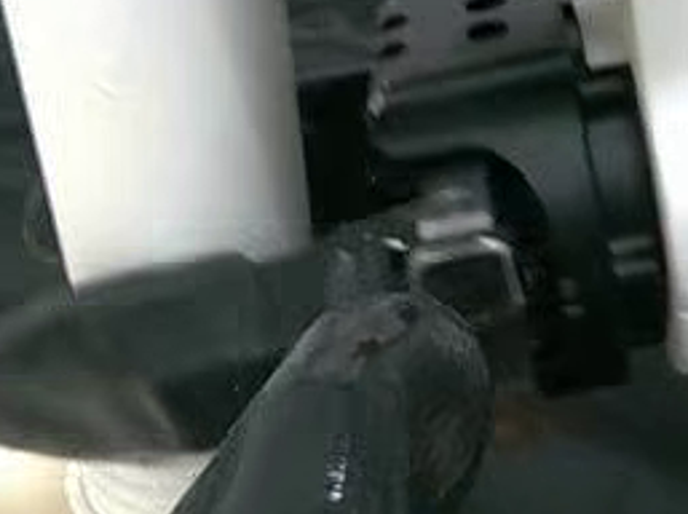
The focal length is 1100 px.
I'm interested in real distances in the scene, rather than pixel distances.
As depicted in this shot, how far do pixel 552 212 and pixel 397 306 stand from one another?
0.042 metres

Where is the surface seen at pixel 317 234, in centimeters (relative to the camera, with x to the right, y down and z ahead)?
(-0.3, -0.3, 16.3)

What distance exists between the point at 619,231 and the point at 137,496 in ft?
0.234

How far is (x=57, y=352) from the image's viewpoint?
13.8 cm

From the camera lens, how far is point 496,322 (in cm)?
13.2

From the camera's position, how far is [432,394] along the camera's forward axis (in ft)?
0.273

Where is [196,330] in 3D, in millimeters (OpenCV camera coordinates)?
(-17, 9, 131)

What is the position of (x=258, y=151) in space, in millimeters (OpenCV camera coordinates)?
(-10, -14, 144)

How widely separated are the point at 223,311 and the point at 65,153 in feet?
0.100

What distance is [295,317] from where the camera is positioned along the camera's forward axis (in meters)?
0.129

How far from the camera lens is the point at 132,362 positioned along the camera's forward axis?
13.2cm

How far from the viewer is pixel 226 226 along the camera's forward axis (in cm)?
14.4

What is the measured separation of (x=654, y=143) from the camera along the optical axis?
0.124 metres

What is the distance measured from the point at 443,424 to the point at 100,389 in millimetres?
61

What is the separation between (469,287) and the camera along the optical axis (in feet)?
0.428

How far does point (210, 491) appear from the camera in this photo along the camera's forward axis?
7.1 cm

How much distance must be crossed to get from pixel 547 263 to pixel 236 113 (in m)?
0.044
